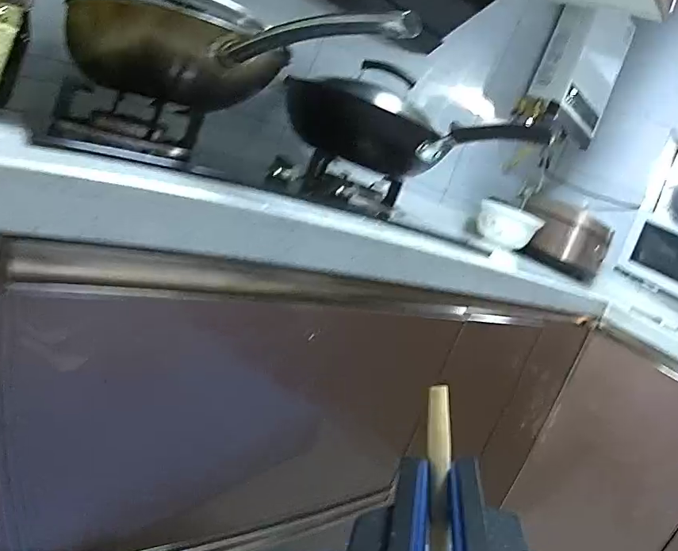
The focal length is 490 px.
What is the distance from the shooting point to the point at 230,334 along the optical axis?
42.7cm

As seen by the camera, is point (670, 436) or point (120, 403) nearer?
point (120, 403)

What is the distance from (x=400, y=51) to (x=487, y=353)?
2.518 feet

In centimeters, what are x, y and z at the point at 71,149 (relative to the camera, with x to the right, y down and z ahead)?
(-23.8, -11.5, 37.3)

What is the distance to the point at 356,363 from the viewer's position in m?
0.55

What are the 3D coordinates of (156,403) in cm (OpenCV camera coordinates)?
(-16.5, 10.6, 39.9)

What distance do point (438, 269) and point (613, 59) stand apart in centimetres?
143.3

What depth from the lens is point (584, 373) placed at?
1076 mm

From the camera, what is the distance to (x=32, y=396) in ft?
1.04

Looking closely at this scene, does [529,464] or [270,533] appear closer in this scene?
[270,533]

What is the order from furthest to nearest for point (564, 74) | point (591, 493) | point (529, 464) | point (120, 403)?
point (564, 74), point (529, 464), point (591, 493), point (120, 403)

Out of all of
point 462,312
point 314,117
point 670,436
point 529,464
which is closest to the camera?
point 462,312

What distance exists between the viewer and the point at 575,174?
167.2cm

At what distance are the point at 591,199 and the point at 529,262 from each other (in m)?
0.53

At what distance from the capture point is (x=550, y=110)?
1.38 metres

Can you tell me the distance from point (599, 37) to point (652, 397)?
3.889 feet

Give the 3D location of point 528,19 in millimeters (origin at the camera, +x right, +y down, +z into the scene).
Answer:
(550, -842, 1320)

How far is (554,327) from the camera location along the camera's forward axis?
90.4cm

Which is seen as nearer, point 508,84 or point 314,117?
point 314,117

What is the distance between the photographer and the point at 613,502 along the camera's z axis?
96.3 cm

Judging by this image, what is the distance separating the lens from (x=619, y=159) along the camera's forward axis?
1570 millimetres

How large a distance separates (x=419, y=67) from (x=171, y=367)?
40.94 inches

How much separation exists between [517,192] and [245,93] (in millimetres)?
1293
